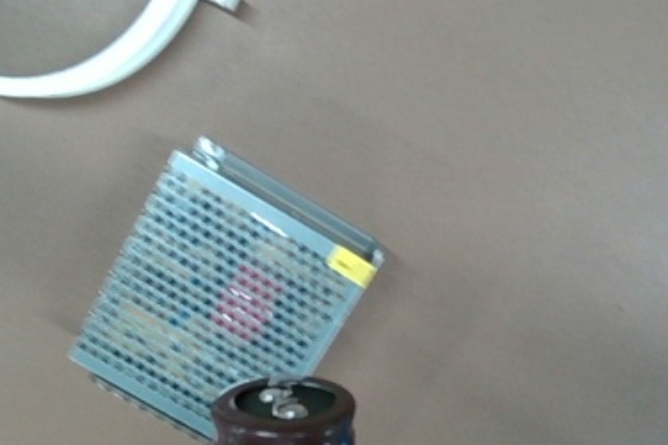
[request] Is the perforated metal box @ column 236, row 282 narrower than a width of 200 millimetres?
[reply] yes
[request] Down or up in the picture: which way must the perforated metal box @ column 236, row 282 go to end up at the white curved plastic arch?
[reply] up
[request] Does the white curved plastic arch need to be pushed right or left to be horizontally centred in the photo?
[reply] right
